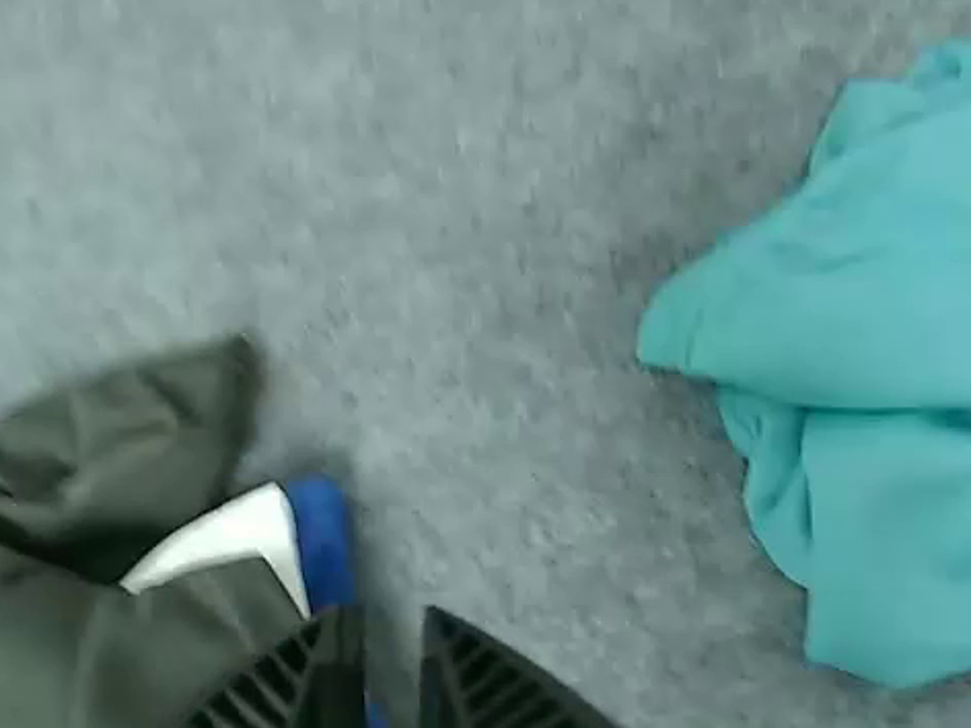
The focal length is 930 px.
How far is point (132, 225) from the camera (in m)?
0.339
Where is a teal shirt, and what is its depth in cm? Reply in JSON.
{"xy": [883, 330], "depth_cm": 25.0}
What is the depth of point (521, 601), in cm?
29.8
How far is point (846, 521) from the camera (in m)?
0.255
